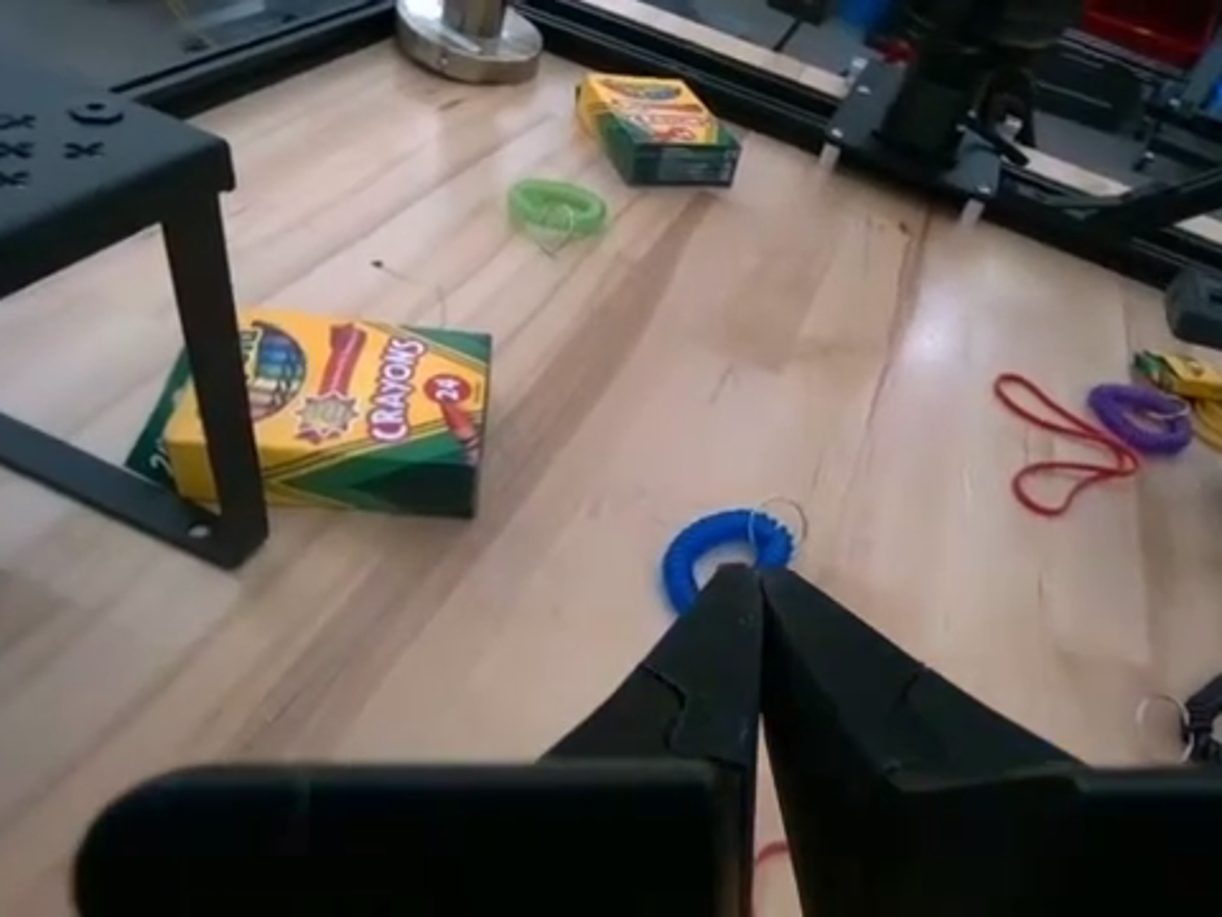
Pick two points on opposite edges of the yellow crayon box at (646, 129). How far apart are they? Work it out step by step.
Real size ≈ 9.1 cm
Endpoints: (584, 129), (726, 129)
Size in the image = 726 - 584 = 142 px
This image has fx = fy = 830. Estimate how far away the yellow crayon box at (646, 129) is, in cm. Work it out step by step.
Depth = focal length * real size / size in the image = 830 * 9.1 / 142 = 53.2 cm
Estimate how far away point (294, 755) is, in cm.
22.1
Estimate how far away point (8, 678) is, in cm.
21.8
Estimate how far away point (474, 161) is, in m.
0.471
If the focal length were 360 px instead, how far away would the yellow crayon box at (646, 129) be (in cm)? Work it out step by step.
Depth = focal length * real size / size in the image = 360 * 9.1 / 142 = 23.1 cm
